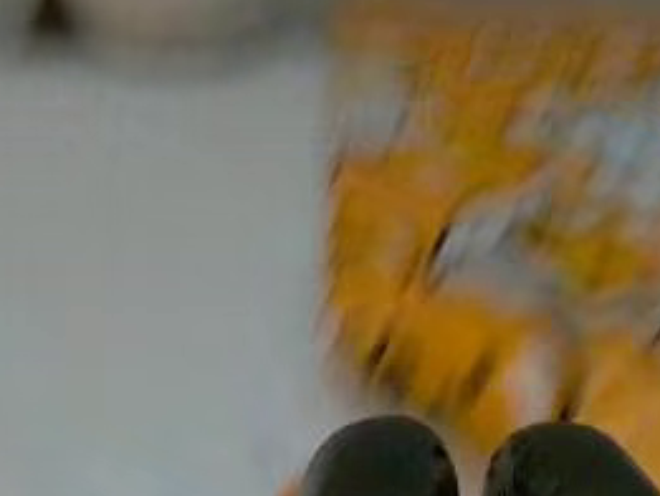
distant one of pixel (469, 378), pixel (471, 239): Pixel (471, 239)
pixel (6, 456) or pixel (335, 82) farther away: Pixel (335, 82)
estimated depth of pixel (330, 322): 49.1 centimetres
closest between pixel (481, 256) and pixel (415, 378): Pixel (415, 378)
